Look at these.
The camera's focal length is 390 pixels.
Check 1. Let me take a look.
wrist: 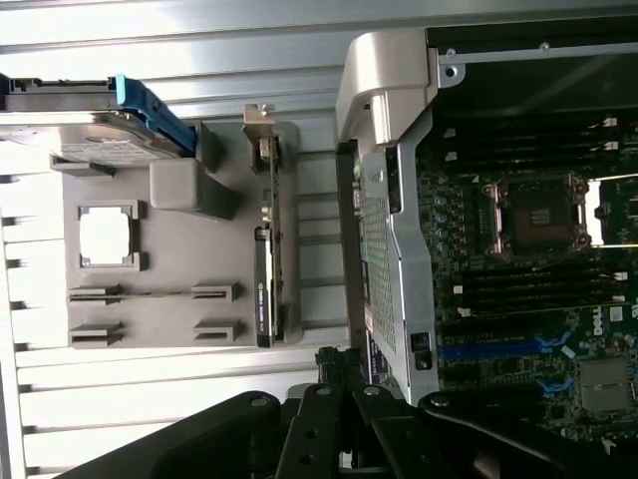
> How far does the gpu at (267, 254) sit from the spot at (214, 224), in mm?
99
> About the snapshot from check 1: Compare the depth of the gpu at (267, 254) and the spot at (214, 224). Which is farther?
spot at (214, 224)
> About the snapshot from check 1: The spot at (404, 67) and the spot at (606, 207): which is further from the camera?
spot at (606, 207)
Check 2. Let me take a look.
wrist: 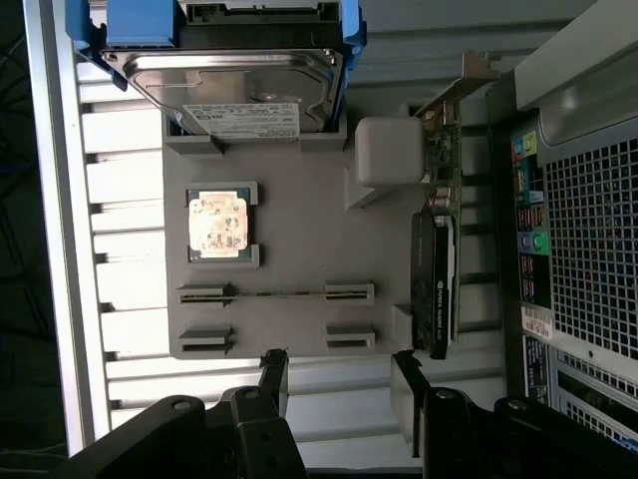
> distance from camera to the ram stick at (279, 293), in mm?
306
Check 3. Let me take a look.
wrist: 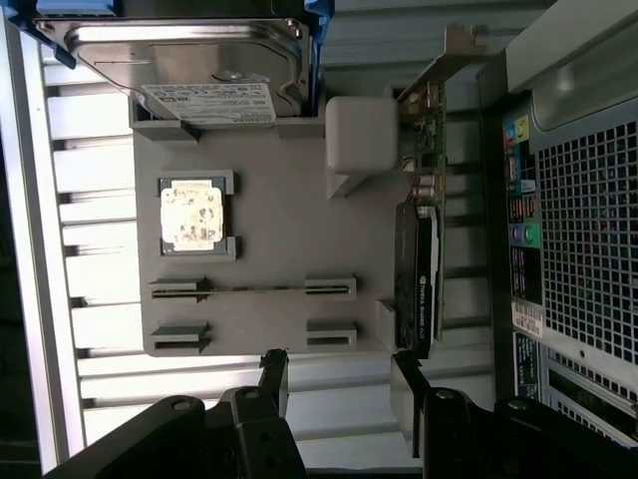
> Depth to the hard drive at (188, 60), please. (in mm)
165
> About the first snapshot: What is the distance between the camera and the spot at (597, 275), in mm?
354
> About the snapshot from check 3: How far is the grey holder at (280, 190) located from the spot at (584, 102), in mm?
192
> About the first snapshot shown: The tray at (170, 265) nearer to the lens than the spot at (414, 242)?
No
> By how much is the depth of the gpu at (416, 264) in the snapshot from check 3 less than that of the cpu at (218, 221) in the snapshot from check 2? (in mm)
70
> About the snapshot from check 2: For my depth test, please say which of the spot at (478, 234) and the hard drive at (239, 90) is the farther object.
spot at (478, 234)
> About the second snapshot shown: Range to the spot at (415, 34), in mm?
313
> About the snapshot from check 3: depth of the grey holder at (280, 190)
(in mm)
292
